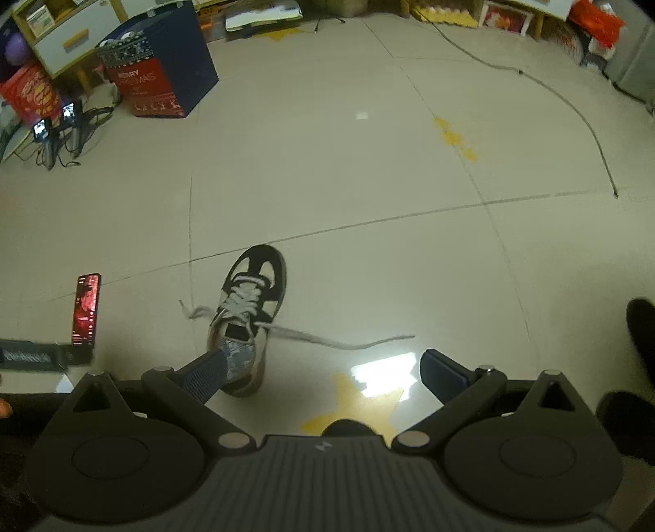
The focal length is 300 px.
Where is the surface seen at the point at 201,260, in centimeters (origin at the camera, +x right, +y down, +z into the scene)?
(-23.9, -3.1, 56.5)

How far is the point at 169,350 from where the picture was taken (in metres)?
0.505

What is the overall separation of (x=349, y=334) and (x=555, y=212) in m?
0.600

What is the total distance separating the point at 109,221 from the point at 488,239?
0.880 meters

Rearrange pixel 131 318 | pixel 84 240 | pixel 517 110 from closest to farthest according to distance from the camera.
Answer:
pixel 131 318 < pixel 84 240 < pixel 517 110

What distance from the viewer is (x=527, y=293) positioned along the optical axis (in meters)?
0.520

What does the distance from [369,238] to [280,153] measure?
0.290 meters

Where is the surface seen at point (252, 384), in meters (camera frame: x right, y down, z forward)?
(-0.120, 0.184, 0.483)

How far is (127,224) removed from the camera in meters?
0.606

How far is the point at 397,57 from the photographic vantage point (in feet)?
2.609

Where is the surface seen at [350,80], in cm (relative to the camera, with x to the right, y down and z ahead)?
(7.9, -56.4, 74.5)

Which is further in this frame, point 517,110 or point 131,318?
point 517,110

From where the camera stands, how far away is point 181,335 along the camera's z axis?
515 mm

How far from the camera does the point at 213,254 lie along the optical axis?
1.863ft

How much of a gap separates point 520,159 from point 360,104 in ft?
1.477

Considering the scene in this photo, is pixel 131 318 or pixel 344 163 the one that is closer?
pixel 131 318

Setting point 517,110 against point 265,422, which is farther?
point 517,110

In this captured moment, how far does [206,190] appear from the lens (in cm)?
62.3

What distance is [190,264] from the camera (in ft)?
1.849

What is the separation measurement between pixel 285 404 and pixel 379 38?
1.179 metres

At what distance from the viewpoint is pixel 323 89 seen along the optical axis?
73.0 cm

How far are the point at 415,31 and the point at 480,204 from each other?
2.862 ft

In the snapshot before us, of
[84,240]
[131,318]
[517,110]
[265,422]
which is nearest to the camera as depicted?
[265,422]
